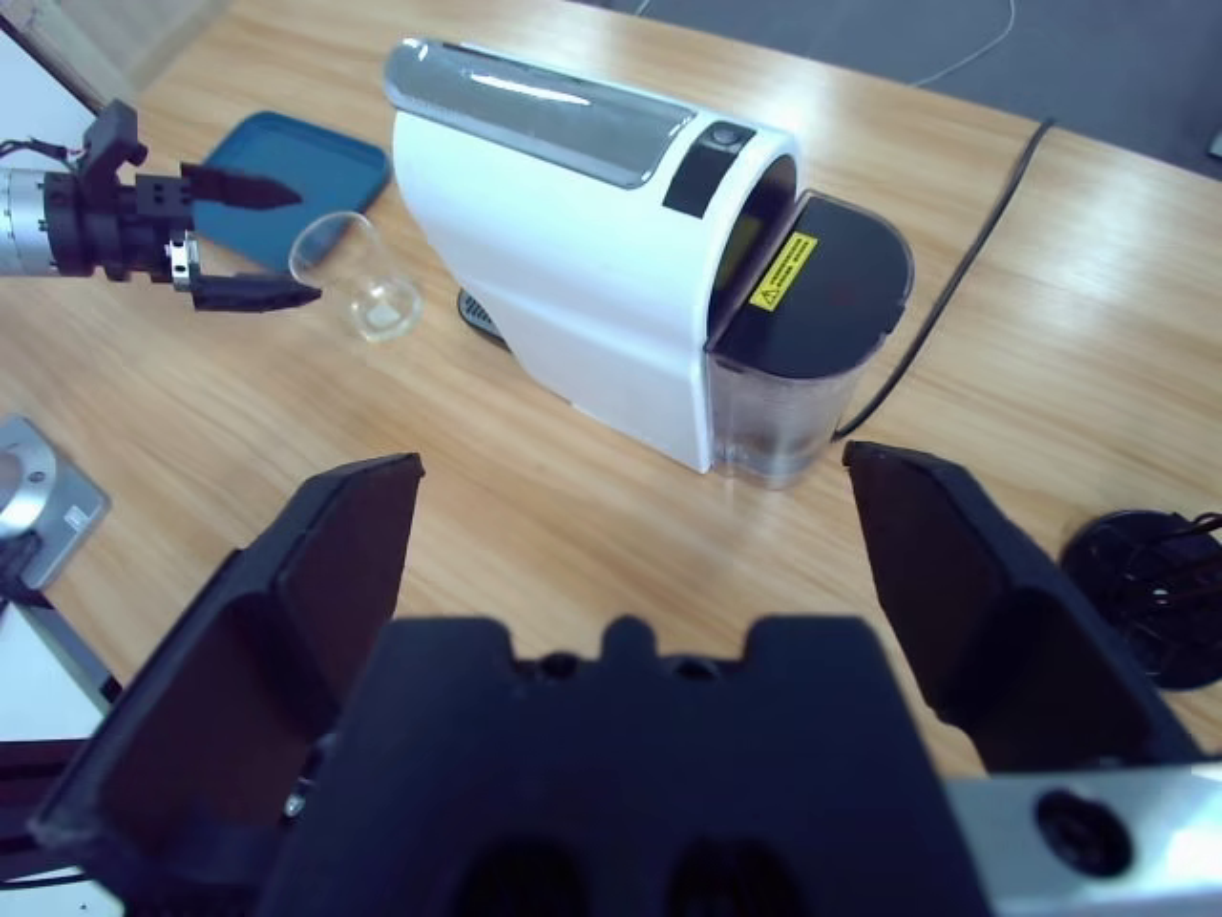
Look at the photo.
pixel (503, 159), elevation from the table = 21.2 centimeters
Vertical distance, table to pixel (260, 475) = 0.0 centimeters
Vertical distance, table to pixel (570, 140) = 21.8 centimeters
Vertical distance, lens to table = 39.9 centimeters
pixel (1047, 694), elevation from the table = 31.6 centimeters
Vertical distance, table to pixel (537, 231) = 19.2 centimeters
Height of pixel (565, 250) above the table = 18.8 centimeters
